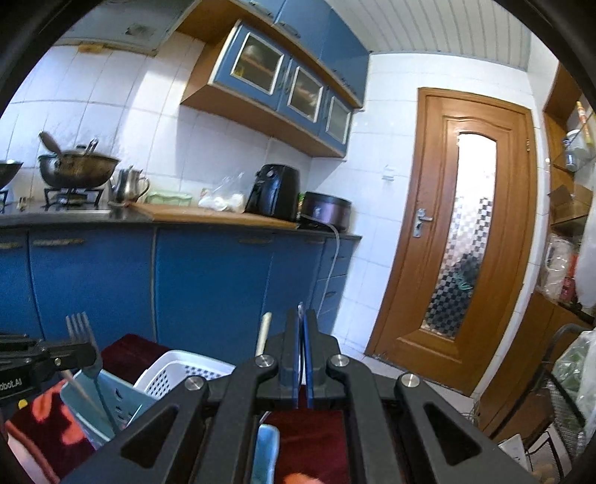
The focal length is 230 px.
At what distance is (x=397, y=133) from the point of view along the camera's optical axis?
4.184ft

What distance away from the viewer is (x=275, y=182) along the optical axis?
3.543 feet

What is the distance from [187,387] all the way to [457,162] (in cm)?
155.7

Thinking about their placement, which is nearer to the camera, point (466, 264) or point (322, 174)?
point (466, 264)

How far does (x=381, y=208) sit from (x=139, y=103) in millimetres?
1511

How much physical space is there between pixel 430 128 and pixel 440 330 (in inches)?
51.21

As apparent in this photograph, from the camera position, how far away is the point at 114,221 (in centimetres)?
40.6

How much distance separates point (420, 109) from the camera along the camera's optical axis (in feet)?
3.743

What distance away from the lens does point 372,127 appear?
1.377 m

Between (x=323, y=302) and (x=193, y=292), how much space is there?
2.870ft

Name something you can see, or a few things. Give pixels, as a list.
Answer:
- caddy (112,395)

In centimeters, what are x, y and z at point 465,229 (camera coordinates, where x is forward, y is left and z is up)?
(108.1, -98.4, 16.7)

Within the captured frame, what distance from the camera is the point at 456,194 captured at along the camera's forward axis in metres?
1.096

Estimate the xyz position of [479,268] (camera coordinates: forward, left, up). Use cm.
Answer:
(103.7, -106.3, -5.9)

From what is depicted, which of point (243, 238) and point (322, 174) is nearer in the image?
point (243, 238)

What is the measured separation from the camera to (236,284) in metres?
0.803

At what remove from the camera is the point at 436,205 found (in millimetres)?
1176

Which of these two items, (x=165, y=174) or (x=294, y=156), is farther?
(x=294, y=156)
